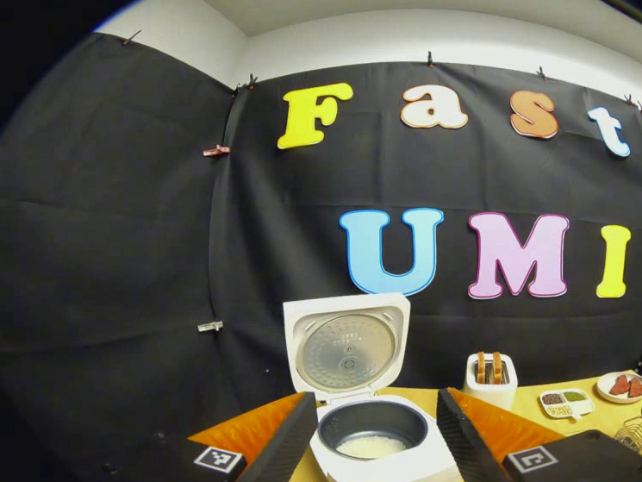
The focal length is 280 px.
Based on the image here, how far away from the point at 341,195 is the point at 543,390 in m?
0.957

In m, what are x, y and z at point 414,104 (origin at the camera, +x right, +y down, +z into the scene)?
(0.302, -0.559, 0.829)

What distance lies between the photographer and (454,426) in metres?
0.087

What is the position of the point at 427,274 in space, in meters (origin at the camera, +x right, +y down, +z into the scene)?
(0.318, 0.112, 0.773)

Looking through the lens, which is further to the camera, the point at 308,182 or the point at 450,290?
the point at 308,182

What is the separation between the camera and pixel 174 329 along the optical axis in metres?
0.769

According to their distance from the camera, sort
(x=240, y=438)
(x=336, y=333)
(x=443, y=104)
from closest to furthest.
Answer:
1. (x=240, y=438)
2. (x=336, y=333)
3. (x=443, y=104)

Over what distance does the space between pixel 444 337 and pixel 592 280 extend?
0.578 meters

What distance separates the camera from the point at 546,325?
0.616 m

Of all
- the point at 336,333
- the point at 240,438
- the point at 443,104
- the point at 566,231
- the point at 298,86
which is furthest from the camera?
the point at 298,86

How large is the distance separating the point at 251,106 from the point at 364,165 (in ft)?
2.020

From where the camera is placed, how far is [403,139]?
32.78 inches

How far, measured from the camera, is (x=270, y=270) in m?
0.941

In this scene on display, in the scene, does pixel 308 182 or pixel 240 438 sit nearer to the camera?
pixel 240 438

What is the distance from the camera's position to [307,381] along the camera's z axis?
1.500 feet

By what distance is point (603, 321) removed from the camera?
0.528 m

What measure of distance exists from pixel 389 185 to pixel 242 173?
0.554 meters

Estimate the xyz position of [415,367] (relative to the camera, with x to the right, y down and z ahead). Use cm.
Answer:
(29.1, 45.8, 75.4)

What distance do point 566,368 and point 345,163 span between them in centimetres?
113.0

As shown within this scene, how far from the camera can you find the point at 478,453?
0.056 m

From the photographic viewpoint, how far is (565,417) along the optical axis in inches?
12.87

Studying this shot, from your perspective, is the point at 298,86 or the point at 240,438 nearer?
the point at 240,438

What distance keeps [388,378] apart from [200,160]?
3.314 ft
